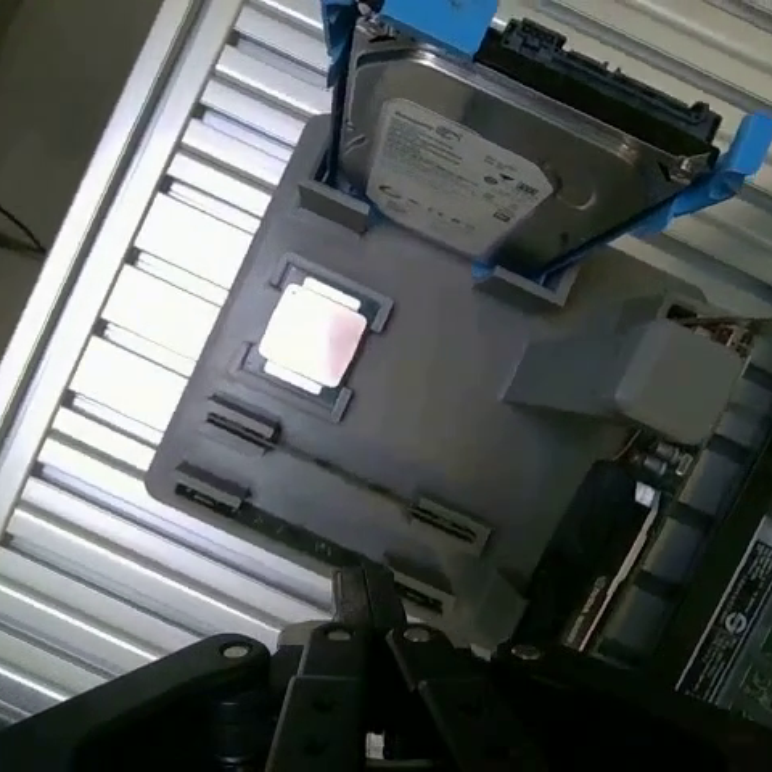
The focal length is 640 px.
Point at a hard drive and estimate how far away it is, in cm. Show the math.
Position in the image: (515, 156)
Edge pixels: (351, 67), (649, 212)
Size in pixels = √((649 - 351)² + (212 - 67)²) = 331 px
Actual size ≈ 9.8 cm
Depth = focal length × actual size / size in pixels = 640 × 9.8 / 331 = 18.9 cm
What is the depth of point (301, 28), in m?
0.32
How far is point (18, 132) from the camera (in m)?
1.12
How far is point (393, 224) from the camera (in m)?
0.31
